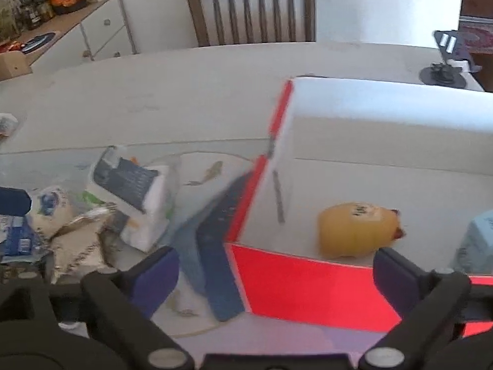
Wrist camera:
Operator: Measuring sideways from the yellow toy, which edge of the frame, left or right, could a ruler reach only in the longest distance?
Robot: left
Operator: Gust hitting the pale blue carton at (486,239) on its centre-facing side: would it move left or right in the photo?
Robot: right
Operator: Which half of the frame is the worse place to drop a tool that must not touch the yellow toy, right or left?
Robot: right
